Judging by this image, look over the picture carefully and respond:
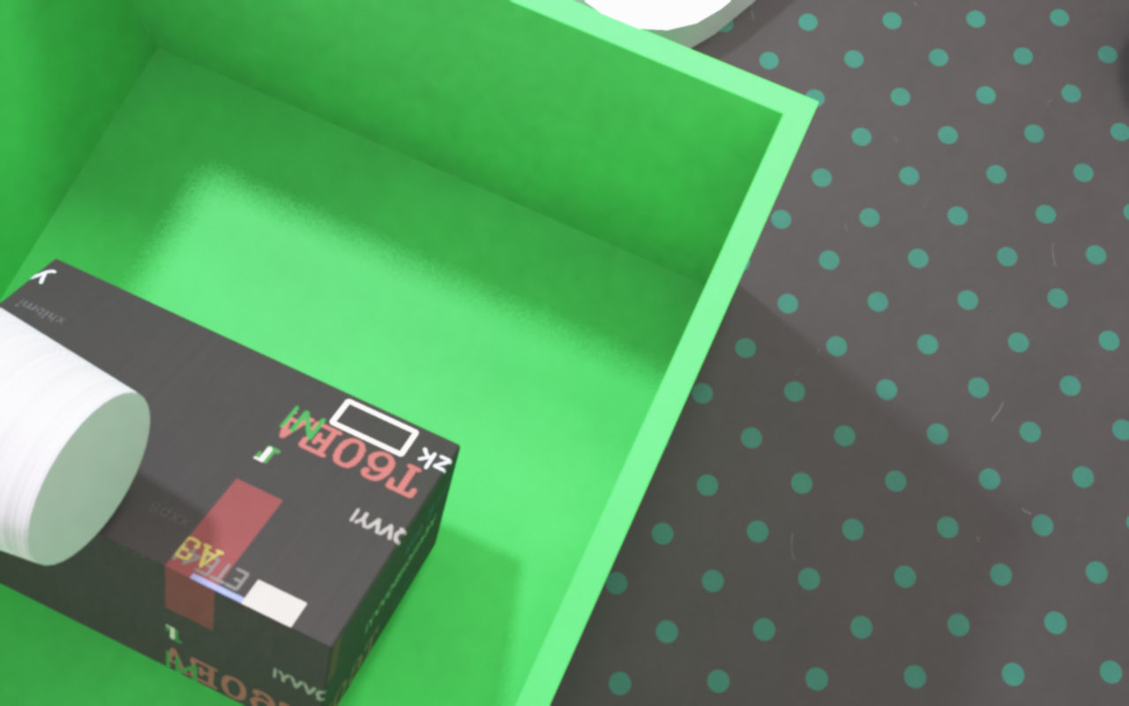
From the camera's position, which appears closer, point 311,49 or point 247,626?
point 247,626

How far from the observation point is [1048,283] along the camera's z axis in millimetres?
523

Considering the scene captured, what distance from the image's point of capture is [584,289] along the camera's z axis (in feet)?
1.700

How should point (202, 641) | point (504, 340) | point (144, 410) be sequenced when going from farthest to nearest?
point (504, 340)
point (202, 641)
point (144, 410)

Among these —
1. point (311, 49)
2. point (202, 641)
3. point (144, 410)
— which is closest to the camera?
point (144, 410)

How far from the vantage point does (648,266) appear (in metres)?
0.521

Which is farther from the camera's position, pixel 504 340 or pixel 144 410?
pixel 504 340

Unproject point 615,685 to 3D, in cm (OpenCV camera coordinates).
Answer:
(2.1, 13.5, 47.6)

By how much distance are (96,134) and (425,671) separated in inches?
11.13

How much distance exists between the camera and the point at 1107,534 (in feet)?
1.617

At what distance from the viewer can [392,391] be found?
19.89 inches

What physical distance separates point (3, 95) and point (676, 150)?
266 millimetres

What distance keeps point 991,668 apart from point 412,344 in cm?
27.7

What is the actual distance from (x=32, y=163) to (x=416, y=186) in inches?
6.40

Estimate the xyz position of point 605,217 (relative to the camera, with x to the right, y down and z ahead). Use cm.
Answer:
(1.7, -5.8, 49.8)

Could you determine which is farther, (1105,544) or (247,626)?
(1105,544)

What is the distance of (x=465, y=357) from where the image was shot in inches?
20.05

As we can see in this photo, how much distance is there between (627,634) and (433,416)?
123mm

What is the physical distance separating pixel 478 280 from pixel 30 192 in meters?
0.196

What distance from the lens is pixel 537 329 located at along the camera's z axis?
513mm

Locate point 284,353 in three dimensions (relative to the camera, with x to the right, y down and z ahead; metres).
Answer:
(-0.122, 0.000, 0.510)

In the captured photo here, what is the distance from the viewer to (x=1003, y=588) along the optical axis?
0.487 m

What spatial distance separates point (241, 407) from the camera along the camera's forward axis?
0.429 meters
